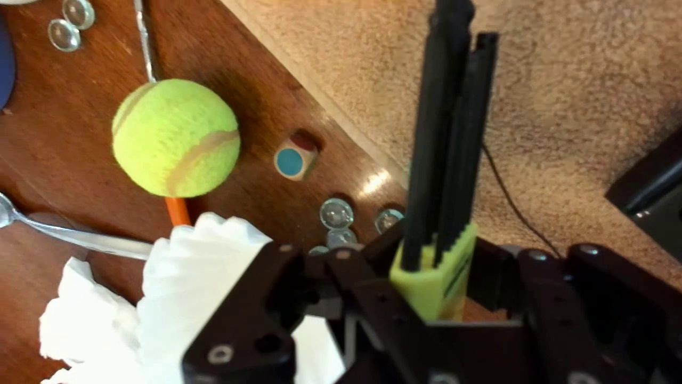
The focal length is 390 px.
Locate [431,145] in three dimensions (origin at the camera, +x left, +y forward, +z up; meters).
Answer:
(-0.024, 0.108, 0.013)

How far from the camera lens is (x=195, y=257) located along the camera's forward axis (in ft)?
0.77

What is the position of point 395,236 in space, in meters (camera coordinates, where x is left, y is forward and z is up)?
(-0.018, 0.138, -0.015)

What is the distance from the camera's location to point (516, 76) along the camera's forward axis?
0.18m

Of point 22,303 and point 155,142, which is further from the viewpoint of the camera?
point 22,303

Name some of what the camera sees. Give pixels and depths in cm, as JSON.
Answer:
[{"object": "tennis ball", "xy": [176, 139], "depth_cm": 19.3}]

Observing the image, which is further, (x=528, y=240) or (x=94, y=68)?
(x=94, y=68)

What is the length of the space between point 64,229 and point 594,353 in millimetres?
349

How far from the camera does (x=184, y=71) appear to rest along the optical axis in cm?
23.5

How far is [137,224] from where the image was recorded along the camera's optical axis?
291 millimetres

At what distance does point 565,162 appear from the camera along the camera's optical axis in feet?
0.63

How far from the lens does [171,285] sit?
24.0 cm

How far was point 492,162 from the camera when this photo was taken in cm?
20.0

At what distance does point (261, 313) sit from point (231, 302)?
0.01 m

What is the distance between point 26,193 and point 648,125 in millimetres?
412

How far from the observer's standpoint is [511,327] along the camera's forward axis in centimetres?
9.2

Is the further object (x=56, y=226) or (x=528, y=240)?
(x=56, y=226)

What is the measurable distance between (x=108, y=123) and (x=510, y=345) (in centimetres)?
27.6
